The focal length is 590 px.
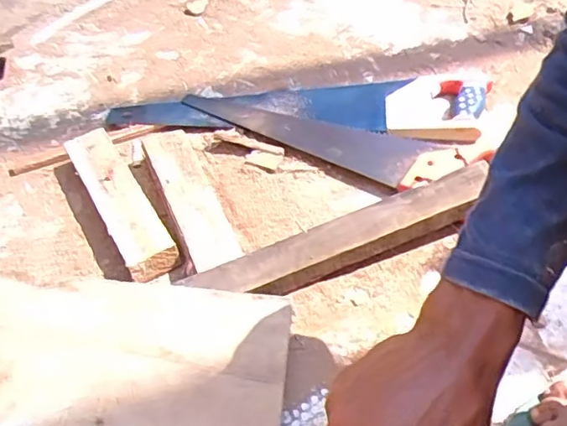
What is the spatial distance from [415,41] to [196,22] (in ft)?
1.249

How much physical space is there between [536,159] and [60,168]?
0.636 m

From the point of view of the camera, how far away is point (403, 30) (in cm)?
98.1

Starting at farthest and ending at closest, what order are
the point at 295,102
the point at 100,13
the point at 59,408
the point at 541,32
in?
the point at 100,13 → the point at 541,32 → the point at 295,102 → the point at 59,408

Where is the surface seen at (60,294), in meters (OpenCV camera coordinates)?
(-0.222, 0.082, 0.584)

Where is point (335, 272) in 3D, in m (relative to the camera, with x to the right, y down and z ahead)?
(0.057, 0.066, 0.649)

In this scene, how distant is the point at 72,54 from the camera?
0.988 m

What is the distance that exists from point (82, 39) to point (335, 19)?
43.7 cm

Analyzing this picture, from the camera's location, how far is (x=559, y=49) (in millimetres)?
344

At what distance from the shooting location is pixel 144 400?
540 mm

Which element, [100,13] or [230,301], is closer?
[230,301]

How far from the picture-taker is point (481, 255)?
0.323 m

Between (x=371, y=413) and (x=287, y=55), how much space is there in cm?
75.1

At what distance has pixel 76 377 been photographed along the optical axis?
0.552 m

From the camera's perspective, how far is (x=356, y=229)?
64.1 centimetres

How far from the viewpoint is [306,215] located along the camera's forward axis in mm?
721

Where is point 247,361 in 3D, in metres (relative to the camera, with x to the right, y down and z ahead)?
(-0.033, 0.139, 0.547)

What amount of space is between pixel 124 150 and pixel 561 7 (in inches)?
30.59

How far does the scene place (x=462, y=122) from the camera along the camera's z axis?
796 millimetres

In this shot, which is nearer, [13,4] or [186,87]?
[186,87]

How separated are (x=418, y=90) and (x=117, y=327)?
0.544m

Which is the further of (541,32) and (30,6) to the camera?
(30,6)

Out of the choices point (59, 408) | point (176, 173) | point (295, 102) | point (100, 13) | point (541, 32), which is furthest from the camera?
point (100, 13)
